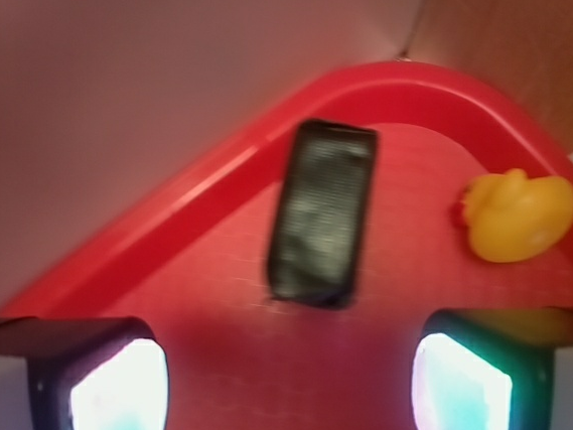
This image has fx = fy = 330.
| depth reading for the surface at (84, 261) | 10.4 cm. |
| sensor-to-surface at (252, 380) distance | 11.2 cm. |
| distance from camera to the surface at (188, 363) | 11.4 cm. |
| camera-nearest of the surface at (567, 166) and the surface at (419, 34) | The surface at (567, 166). |
